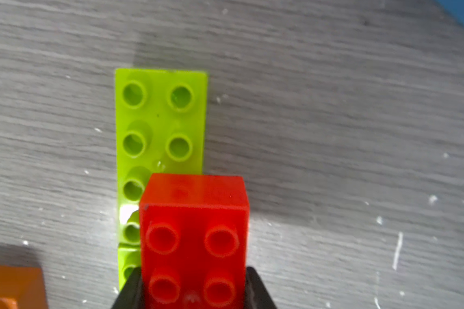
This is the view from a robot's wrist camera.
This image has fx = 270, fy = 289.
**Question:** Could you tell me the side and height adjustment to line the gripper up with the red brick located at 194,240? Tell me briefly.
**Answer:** Approximately 0.001 m to the left and 0.025 m up.

